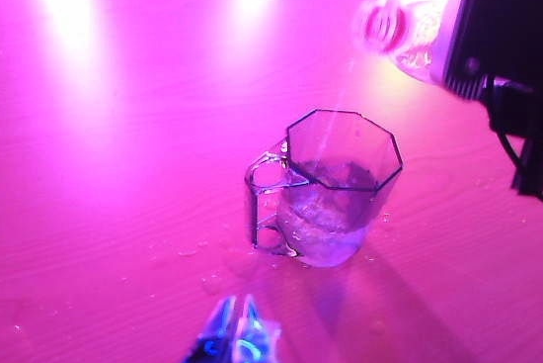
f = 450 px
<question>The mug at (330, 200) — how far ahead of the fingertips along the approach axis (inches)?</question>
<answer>Approx. 6.5 inches.</answer>
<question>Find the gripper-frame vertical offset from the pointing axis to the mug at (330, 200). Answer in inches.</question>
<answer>Shift 3.7 inches down.</answer>
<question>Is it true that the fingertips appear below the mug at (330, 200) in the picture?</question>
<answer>Yes.</answer>
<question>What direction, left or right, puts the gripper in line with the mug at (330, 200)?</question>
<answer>Right for the mug at (330, 200).</answer>
